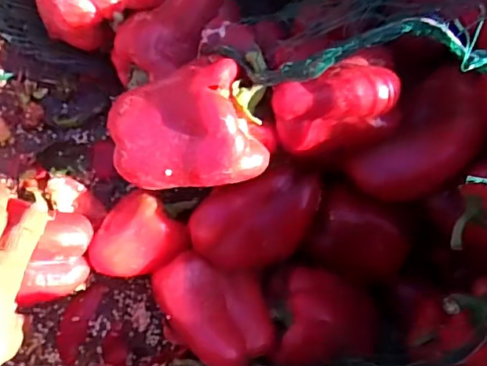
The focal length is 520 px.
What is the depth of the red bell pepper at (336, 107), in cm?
37.9
